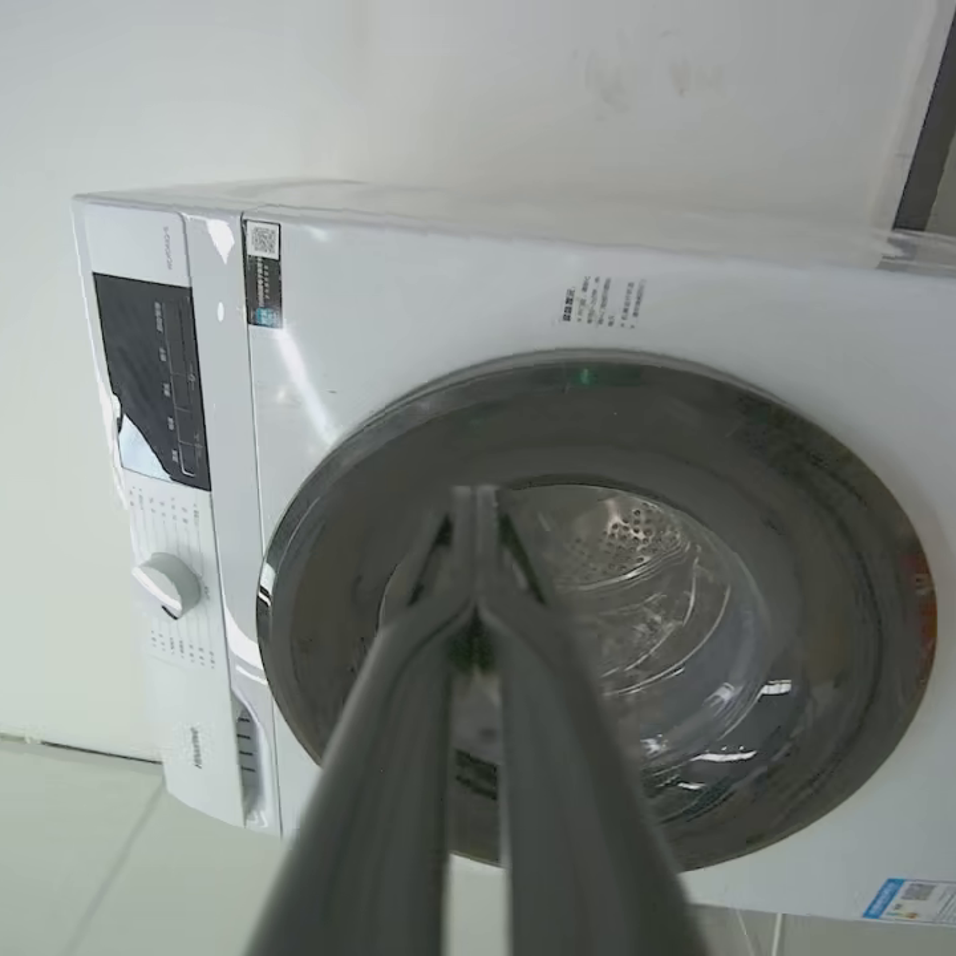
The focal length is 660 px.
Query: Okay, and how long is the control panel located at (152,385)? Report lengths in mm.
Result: approx. 148 millimeters
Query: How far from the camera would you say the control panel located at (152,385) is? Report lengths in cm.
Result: approx. 48 centimeters
